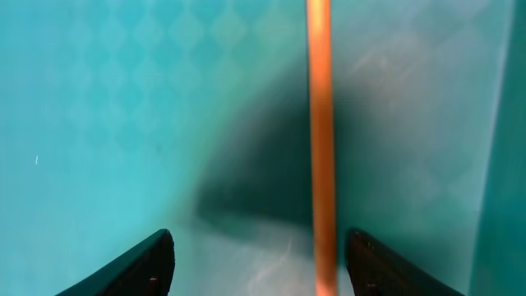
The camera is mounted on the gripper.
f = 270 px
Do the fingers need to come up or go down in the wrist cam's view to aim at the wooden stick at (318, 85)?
Up.

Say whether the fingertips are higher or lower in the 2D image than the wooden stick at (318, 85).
Lower.

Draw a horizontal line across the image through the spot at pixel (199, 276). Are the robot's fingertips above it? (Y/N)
Y.

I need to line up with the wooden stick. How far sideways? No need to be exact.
Right 2 centimeters.

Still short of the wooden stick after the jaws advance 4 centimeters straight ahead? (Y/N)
N.

